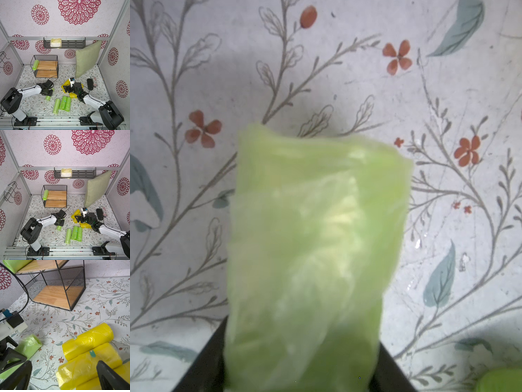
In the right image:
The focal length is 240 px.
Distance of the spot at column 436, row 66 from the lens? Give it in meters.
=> 0.102
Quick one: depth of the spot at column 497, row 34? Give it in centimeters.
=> 10.4
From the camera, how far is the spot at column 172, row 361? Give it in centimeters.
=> 10.3
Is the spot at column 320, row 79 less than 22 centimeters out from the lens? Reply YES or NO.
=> YES
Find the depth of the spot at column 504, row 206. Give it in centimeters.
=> 12.0
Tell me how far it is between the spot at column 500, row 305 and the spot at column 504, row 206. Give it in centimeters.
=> 4.8
